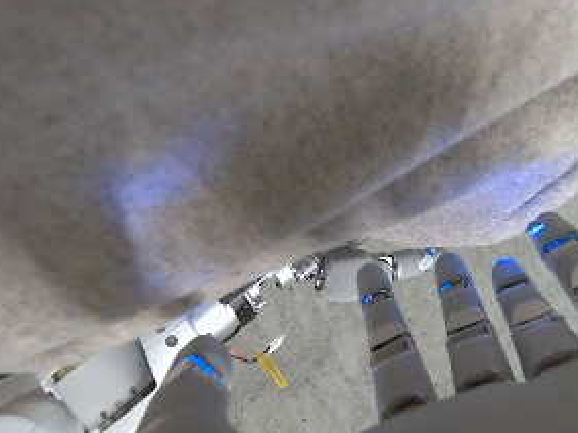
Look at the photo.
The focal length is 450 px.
Query: Camera distance of the coat at (217, 64)?
Result: 8.8 cm
Query: At what distance from the camera does point (280, 125) appear?
Result: 11.1 cm
Query: Camera distance of point (211, 231)?
Result: 12.5 cm
Query: Point (454, 29): less than 20 cm from camera?
Result: Yes
Query: Distance of point (152, 305) from the lens?
Result: 14.1 cm
Query: Which has the larger depth value, point (117, 3) or point (327, 401)?
Result: Point (327, 401)
Query: Point (327, 401) from the coat at (217, 64), distance?
Result: 82.1 cm
Query: Quick one: depth of point (311, 423)?
Result: 80.6 cm
